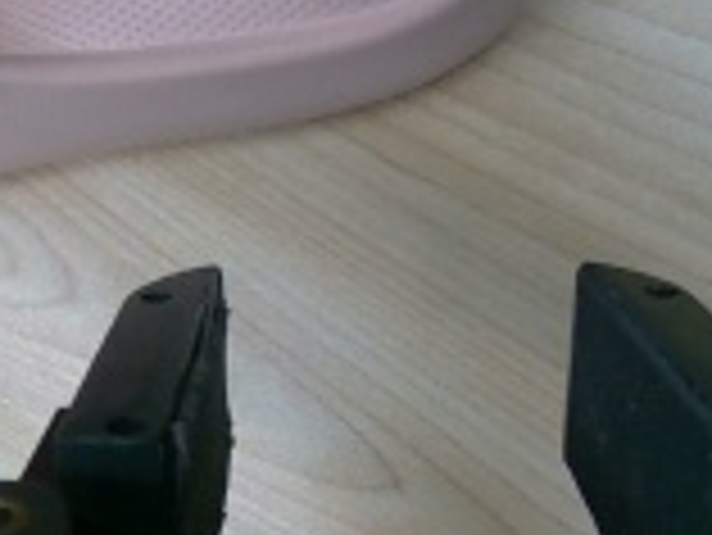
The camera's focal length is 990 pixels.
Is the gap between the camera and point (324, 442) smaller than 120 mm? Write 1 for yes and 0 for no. 0
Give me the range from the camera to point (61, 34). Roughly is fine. 172 mm
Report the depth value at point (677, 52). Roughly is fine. 191 mm
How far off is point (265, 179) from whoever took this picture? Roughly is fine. 197 mm
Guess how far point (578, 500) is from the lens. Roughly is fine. 192 mm
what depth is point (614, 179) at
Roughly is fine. 192 mm
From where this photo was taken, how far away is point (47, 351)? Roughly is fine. 201 mm
